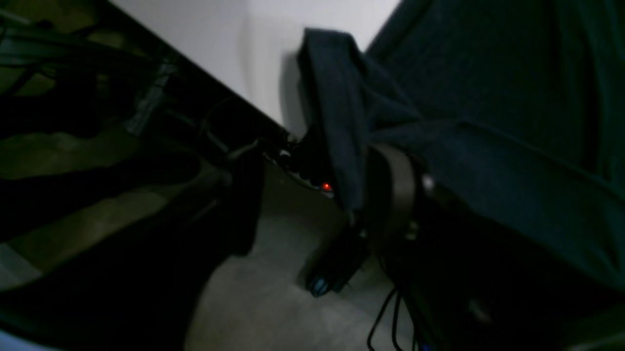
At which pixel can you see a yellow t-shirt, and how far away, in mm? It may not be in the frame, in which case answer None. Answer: None
